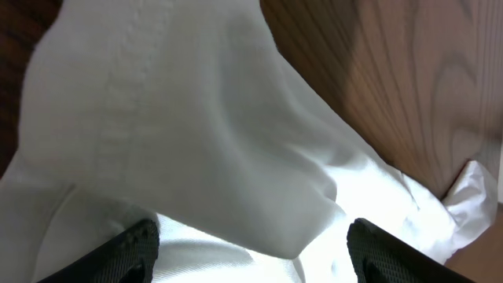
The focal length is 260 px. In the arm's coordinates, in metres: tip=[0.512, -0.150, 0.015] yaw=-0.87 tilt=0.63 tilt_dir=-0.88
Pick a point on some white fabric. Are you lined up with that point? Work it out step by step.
White fabric: at (177, 124)
Going straight down, the gripper lands at: (228, 208)
Gap right in the picture ≈ -0.016 m
Gap up in the picture ≈ 0.041 m
Picture right, in the arm's axes = (cos(yaw), sin(yaw)) = (cos(-0.87), sin(-0.87)) = (0.645, -0.764)
Picture up, in the arm's axes = (-sin(yaw), cos(yaw)) = (0.764, 0.645)
Move = gap right × picture right + gap up × picture up = -0.016 × (0.645, -0.764) + 0.041 × (0.764, 0.645) = (0.021, 0.039) m
New position = tip + move = (0.512, -0.150) + (0.021, 0.039) = (0.533, -0.111) m
Distance to move = √(0.021² + 0.039²) = 0.044 m
Lined up (within 0.02 m)? 0.044 ≥ 0.02, so no
